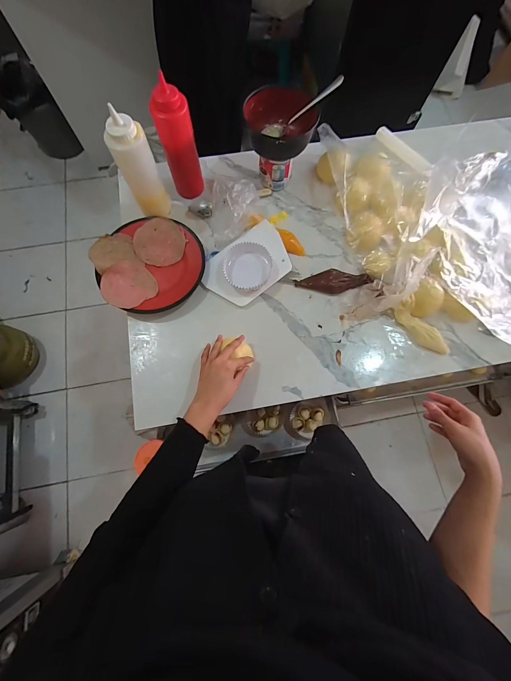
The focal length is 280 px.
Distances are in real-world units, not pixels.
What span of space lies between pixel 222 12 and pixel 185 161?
0.61 metres

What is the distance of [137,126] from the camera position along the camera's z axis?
0.46 metres

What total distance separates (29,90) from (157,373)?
1.87m

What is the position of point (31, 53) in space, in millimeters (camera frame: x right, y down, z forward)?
(-909, -1167, 1151)

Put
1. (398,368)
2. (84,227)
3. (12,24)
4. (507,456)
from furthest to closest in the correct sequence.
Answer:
(84,227), (507,456), (12,24), (398,368)

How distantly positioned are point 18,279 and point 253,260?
154.9cm

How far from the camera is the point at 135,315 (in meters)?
0.57

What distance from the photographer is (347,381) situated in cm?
54.8

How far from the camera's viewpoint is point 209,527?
0.23 m

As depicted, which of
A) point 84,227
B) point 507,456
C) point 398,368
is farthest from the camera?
point 84,227

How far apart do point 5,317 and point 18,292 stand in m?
0.14

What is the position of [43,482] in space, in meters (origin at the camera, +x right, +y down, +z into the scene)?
(-0.958, 0.643, 1.282)

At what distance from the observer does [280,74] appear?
1.49m

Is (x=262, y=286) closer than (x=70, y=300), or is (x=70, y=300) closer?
(x=262, y=286)

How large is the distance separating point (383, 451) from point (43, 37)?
222.7cm

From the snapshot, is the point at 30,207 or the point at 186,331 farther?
the point at 30,207

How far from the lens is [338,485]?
271 mm

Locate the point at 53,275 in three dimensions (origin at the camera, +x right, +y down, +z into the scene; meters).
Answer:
(-1.071, -0.343, 1.503)

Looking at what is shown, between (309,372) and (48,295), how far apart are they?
5.079ft

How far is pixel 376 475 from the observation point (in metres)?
1.31

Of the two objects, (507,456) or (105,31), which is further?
(507,456)

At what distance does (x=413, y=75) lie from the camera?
118.0cm

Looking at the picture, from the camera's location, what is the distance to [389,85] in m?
1.19
